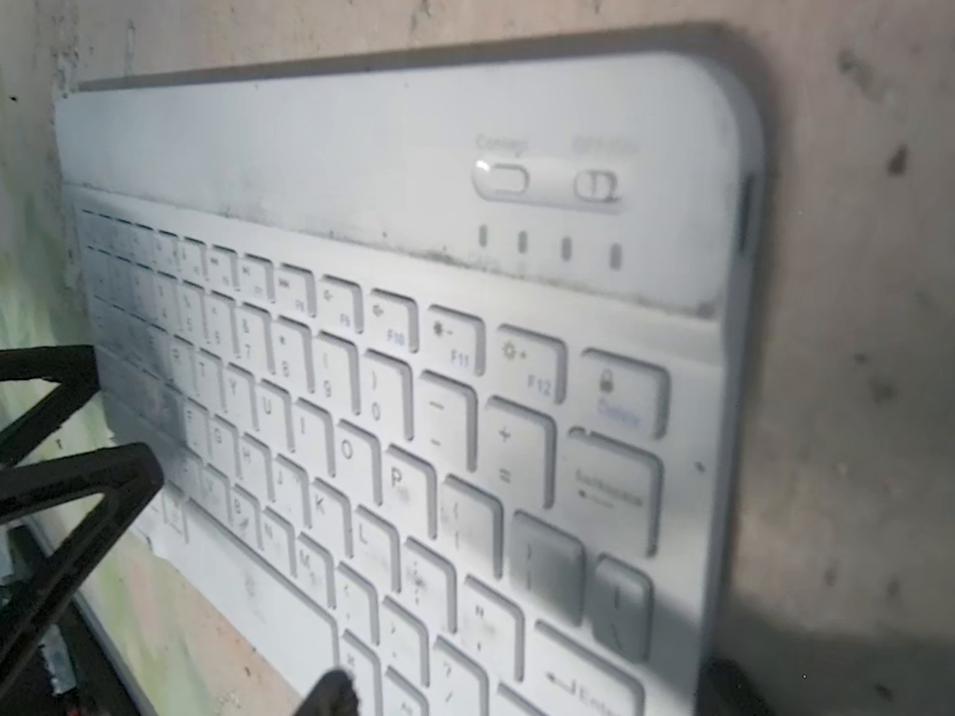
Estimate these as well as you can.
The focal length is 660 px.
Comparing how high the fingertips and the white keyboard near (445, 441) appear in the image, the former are lower.
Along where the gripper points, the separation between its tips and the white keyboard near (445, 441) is 36 mm.
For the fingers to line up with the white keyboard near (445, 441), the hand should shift 12 mm to the left.
